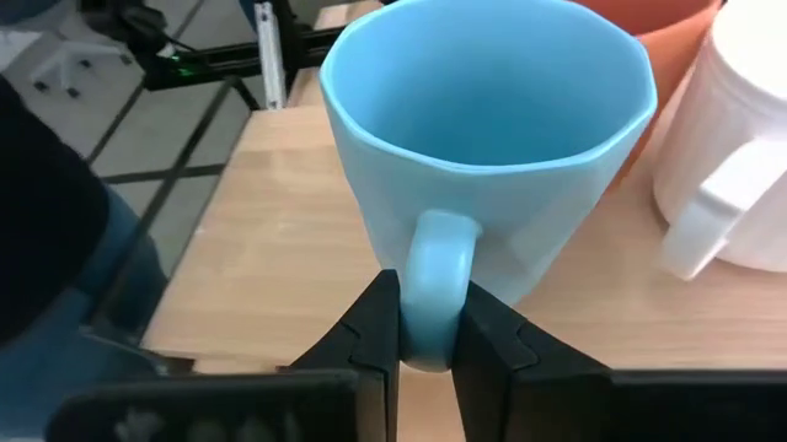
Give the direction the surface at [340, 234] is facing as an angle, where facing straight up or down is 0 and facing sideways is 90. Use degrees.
0

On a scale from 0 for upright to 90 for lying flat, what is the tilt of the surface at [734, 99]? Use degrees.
2

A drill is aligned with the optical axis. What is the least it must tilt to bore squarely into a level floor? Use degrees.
37

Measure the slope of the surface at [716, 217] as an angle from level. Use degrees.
78

